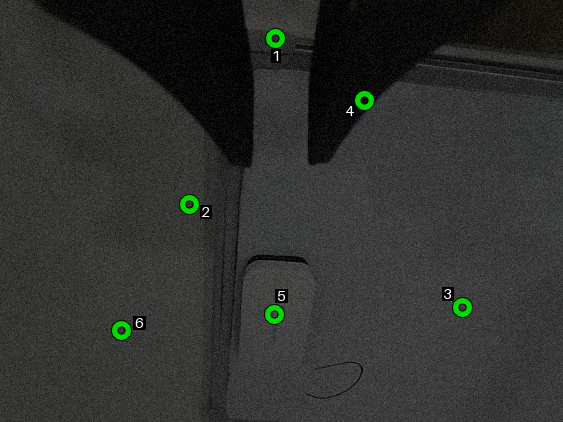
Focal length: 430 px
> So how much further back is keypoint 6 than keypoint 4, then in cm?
approximately 35.6 centimetres
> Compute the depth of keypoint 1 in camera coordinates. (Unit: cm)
approximately 28.5 centimetres
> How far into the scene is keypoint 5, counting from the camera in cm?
approximately 38.7 centimetres
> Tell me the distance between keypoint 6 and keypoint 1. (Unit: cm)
approximately 31.9 centimetres
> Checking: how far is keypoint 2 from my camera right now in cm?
approximately 35.7 centimetres
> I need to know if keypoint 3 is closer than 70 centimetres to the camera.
yes
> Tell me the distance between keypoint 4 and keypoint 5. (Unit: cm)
approximately 32.0 centimetres
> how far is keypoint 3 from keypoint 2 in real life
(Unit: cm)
approximately 27.6 centimetres
